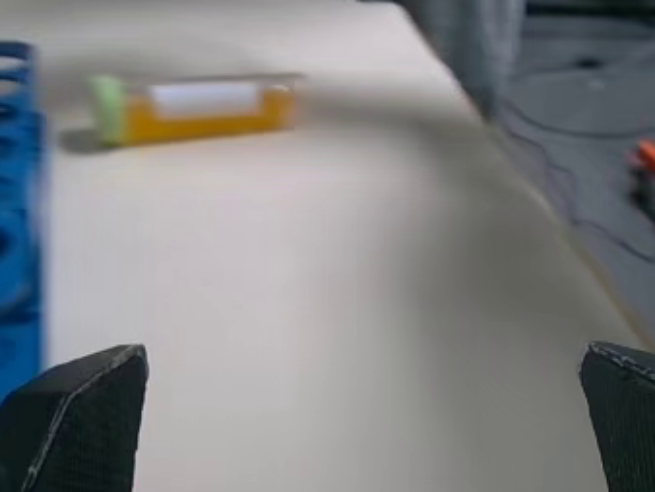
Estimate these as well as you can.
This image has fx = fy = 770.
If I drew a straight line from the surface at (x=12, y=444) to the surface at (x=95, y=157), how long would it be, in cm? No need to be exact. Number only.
34

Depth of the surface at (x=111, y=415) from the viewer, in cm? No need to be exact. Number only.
9

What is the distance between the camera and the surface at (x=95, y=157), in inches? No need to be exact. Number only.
15

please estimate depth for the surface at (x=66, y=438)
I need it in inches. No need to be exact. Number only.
3

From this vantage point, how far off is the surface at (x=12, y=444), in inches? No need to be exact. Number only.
3

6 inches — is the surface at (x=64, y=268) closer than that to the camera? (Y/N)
N.

